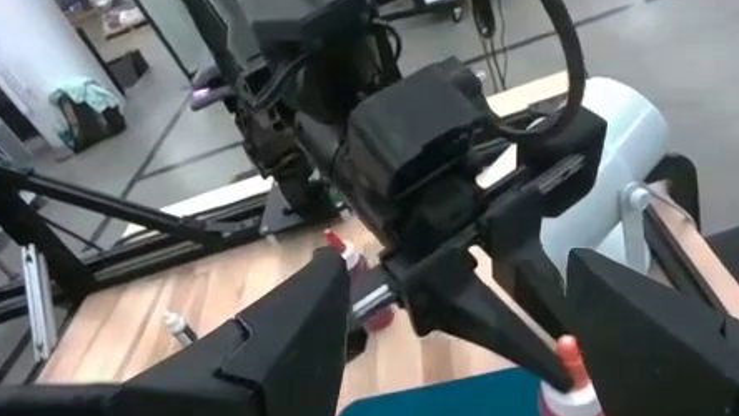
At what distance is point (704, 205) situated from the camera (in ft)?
5.187

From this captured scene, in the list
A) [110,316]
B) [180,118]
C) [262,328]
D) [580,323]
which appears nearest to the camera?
[262,328]

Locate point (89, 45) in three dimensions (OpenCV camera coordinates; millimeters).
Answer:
(-2290, -1335, 4470)

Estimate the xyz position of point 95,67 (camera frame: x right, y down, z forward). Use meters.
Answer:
(-2.200, -1.140, 4.411)

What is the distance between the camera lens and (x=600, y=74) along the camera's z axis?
2.419 meters

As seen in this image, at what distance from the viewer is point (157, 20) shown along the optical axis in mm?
4171

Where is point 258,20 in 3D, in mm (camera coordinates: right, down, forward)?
(-50, -85, 243)

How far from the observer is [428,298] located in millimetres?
241

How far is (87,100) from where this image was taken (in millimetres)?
4130

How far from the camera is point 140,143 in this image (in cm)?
390.0

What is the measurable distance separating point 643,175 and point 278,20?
1.027 ft

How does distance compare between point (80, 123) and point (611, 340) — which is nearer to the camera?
point (611, 340)

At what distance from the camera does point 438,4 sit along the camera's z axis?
11.985ft

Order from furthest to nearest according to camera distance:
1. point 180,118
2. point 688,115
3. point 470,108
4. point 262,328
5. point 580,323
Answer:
point 180,118
point 688,115
point 470,108
point 580,323
point 262,328

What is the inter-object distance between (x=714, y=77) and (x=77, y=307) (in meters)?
2.298

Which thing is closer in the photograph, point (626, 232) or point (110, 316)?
point (626, 232)

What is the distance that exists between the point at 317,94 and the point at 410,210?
7.5 centimetres

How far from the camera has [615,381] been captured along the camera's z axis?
0.280 feet

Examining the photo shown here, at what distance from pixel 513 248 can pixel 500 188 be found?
3.1 centimetres

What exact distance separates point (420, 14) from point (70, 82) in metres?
2.688

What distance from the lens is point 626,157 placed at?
39.7cm

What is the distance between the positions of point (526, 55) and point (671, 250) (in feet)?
8.381

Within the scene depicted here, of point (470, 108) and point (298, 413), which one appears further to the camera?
point (470, 108)
